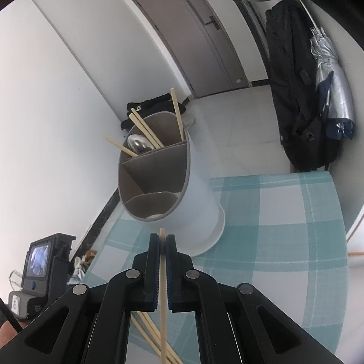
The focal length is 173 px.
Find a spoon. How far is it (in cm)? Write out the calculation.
Location: (139, 143)
Edge pixels: (129, 148), (148, 139)
Apparent size = √((148 − 129)² + (148 − 139)²) = 21 px
Real size ≈ 3.0 cm
Distance from the camera = focal length × real size / apparent size = 173 × 3.0 / 21 = 24.7 cm
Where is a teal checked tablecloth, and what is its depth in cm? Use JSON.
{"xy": [284, 238], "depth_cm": 18.5}
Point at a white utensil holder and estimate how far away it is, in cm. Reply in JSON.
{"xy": [194, 196], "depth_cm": 18.0}
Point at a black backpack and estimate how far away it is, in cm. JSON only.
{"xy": [295, 112], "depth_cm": 26.4}
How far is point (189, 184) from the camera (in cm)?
16.8
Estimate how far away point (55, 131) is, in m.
0.88
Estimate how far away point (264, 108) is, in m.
1.24
